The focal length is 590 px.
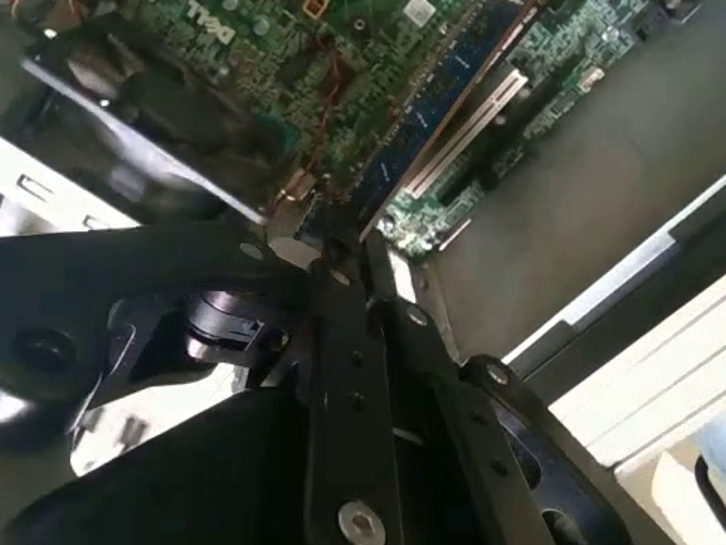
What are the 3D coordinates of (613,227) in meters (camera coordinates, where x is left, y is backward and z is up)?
(-0.107, -0.259, 0.019)

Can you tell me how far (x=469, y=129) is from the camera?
1.055ft

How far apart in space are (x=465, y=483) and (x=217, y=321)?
5.1 centimetres

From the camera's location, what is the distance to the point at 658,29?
305 mm

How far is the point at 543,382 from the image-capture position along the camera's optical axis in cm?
22.8

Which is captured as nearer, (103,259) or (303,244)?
(103,259)

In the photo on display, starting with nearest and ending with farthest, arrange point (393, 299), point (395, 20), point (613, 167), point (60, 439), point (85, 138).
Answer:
1. point (60, 439)
2. point (393, 299)
3. point (85, 138)
4. point (613, 167)
5. point (395, 20)

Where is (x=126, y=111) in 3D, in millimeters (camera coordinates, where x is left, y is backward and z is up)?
(79, -192, 54)

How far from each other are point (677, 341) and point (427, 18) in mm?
195

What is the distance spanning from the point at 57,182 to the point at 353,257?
10.2 cm

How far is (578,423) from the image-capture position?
24.1 centimetres

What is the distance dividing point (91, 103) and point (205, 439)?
0.14 metres

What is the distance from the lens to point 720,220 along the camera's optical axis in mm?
197

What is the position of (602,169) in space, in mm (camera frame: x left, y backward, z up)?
(-114, -287, 49)

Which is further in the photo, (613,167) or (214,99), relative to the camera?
(613,167)

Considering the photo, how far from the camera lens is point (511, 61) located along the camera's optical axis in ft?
1.04

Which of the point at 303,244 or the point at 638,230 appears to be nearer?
the point at 303,244

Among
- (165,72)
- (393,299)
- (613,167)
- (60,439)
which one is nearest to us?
(60,439)

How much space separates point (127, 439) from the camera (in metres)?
0.46

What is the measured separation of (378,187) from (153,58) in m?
0.15

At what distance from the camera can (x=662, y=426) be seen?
243 mm

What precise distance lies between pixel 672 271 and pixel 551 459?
0.427ft

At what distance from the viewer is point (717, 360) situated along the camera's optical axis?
0.23 m
